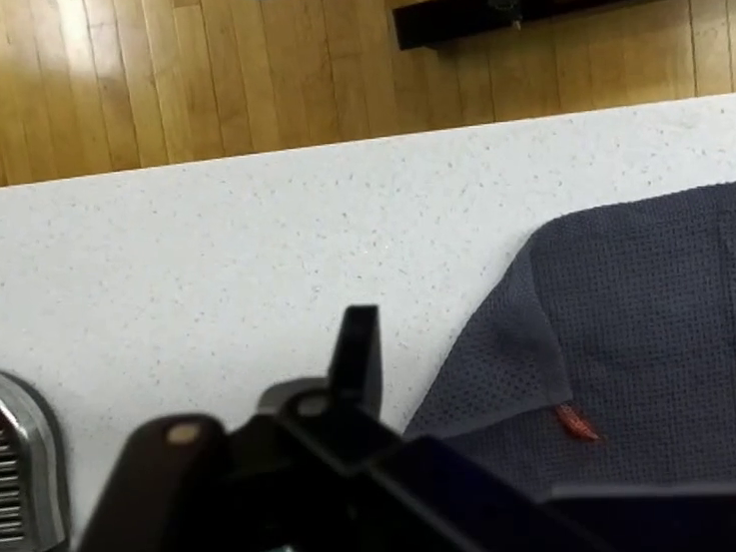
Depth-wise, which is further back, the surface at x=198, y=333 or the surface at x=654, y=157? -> The surface at x=198, y=333.
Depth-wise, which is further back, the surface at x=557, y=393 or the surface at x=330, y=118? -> The surface at x=330, y=118.
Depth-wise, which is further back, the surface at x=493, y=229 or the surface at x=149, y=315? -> The surface at x=149, y=315.
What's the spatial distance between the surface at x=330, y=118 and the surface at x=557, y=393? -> 39.7 inches.
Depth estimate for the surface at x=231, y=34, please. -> 55.4 inches.
